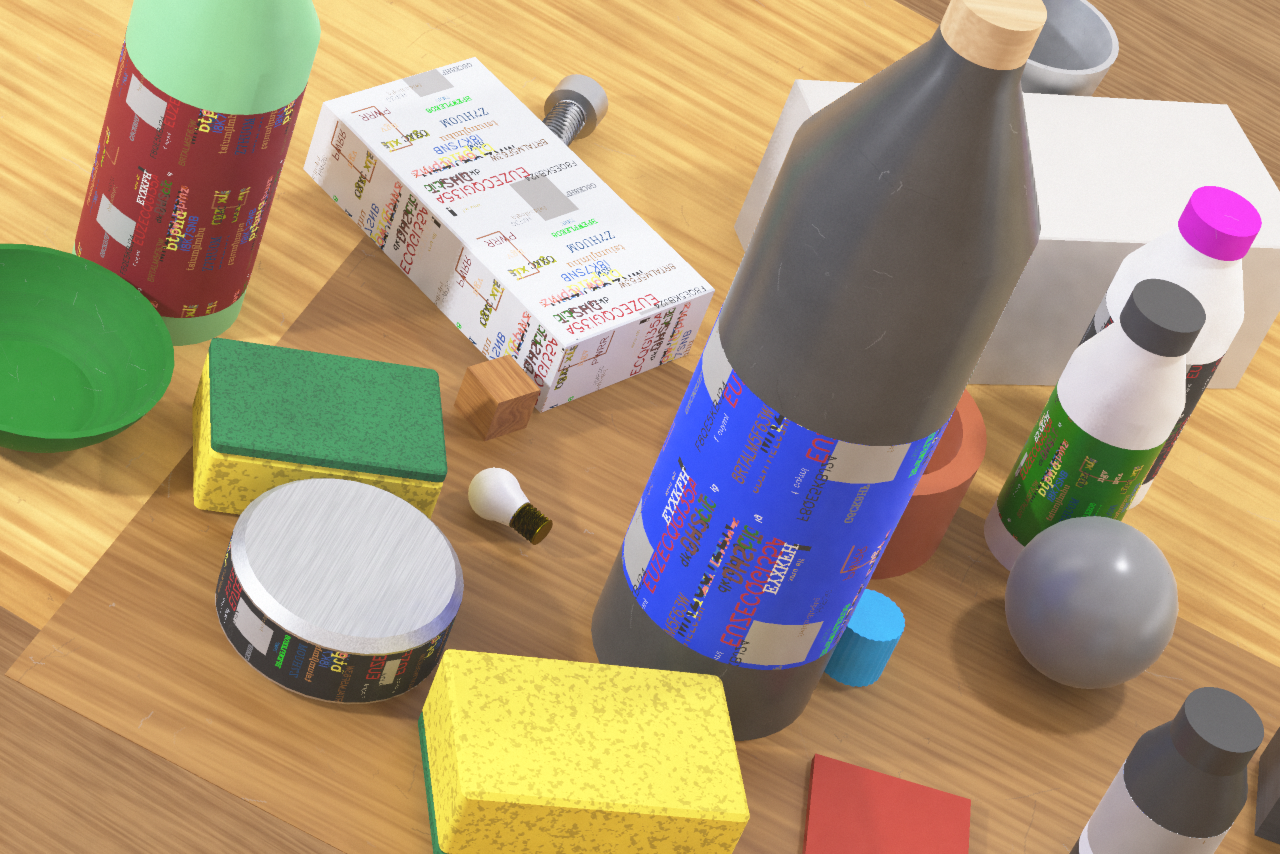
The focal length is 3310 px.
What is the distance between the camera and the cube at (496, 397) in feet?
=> The camera is 4.2ft from the cube at (496, 397).
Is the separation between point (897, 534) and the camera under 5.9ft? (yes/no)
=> Yes.
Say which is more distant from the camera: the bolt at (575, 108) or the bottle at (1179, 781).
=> The bolt, by depth.
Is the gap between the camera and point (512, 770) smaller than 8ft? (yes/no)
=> Yes.
